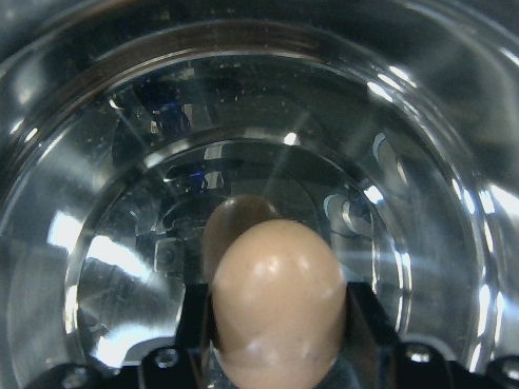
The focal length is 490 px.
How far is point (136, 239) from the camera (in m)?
0.18
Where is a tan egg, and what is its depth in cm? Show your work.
Location: (279, 286)
Edges: (213, 304), (345, 304)
Apparent size = 345 - 213 = 132 px
Physical size ≈ 3.9 cm
Depth = focal length × physical size / apparent size = 490 × 3.9 / 132 = 14.5 cm
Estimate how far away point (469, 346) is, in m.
0.19
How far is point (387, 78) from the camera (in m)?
0.17
